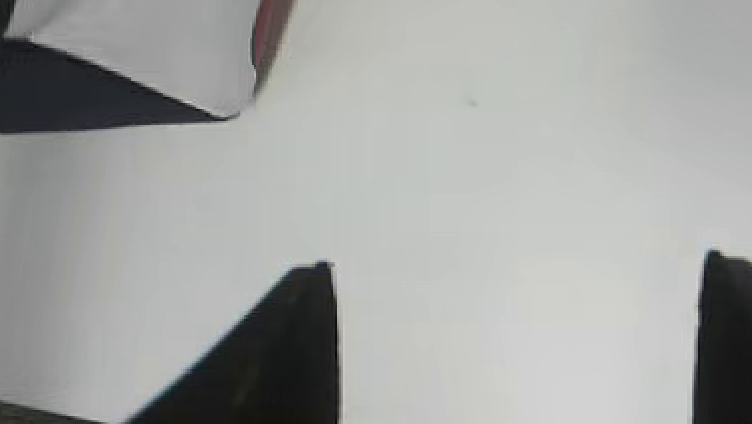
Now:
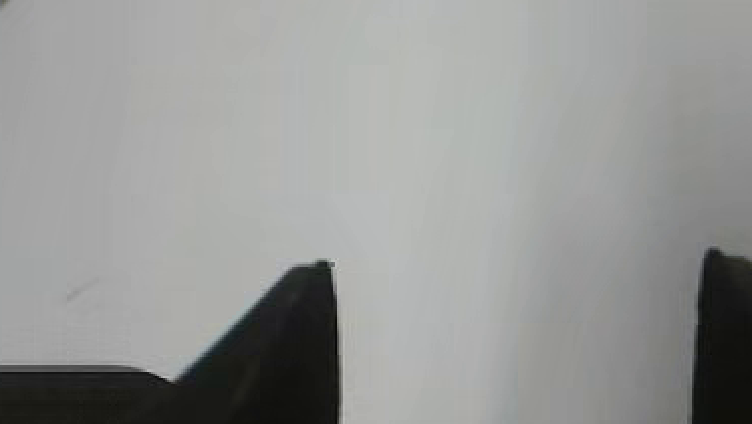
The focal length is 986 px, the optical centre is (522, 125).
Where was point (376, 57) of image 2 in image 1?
[608, 231]
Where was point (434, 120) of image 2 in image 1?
[661, 311]
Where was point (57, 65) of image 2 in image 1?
[302, 183]
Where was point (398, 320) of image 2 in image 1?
out of view
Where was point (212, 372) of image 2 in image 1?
on the gripper
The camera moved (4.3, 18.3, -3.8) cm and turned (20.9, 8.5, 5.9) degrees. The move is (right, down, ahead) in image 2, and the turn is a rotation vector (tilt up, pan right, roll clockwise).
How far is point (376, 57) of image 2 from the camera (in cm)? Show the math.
Match in image 1: (608, 231)
Lens distortion: small
Without the rotation = (608, 231) rotated by (-20.9, -8.5, -5.9) degrees = (493, 624)
Parallax in y = 624 - 57 = 567 px
Pixels from centre = 624 - 125 = 499 px
Depth = (focal length · move down - pixels from centre · move ahead) / parallax = (986 · 18.3 - 499 · (-3.8)) / 567 = (18043.8 - (-1896.2)) / 567 = 19940 / 567 = 35.2 cm
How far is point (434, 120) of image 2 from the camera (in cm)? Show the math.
Match in image 1: (661, 311)
Lens distortion: small
Without the rotation = (661, 311) rotated by (-20.9, -8.5, -5.9) degrees = (563, 715)
Parallax in y = 715 - 120 = 595 px
Pixels from centre = 715 - 125 = 590 px
Depth = (focal length · move down - pixels from centre · move ahead) / parallax = (986 · 18.3 - 590 · (-3.8)) / 595 = (18043.8 - (-2242)) / 595 = 20285.8 / 595 = 34.1 cm
